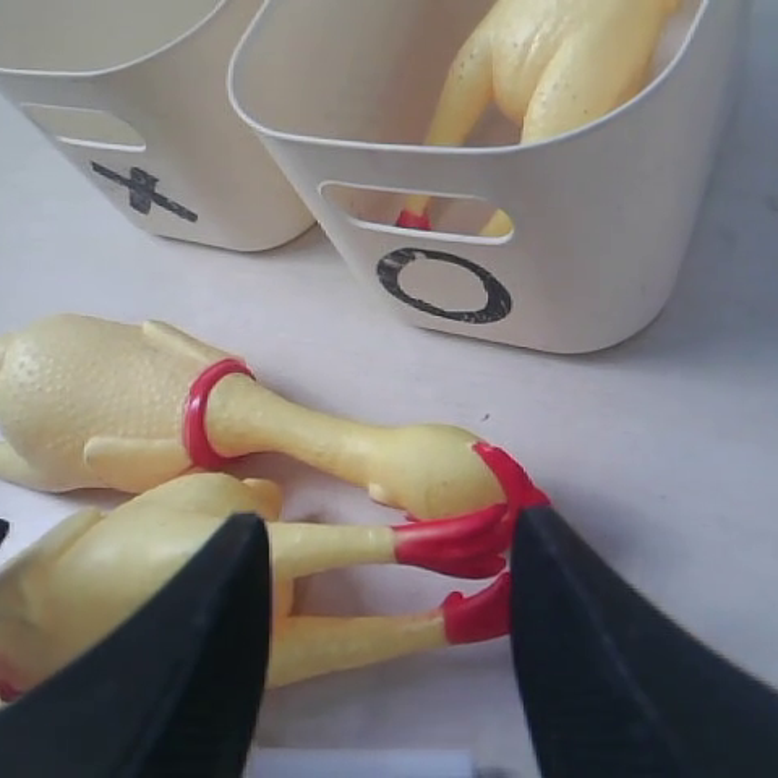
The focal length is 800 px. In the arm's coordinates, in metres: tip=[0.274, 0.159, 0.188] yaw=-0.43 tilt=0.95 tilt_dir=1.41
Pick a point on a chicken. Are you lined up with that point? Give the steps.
Chicken: pixel (559, 64)
Where the gripper would land if it went straight down: (574, 731)
Error right in the picture ≈ 0.031 m
Error up in the picture ≈ 0.252 m
Picture right, in the arm's axes = (cos(yaw), sin(yaw)) = (cos(-0.43), sin(-0.43)) = (0.909, -0.417)
Picture up, in the arm's axes = (-sin(yaw), cos(yaw)) = (0.417, 0.909)
Move = error right × picture right + error up × picture up = 0.031 × (0.909, -0.417) + 0.252 × (0.417, 0.909) = (0.133, 0.216) m
New position = tip + move = (0.274, 0.159) + (0.133, 0.216) = (0.407, 0.375) m
Length of the move = √(0.133² + 0.216²) = 0.254 m
Lined up (within 0.02 m)? 0.254 ≥ 0.02, so no
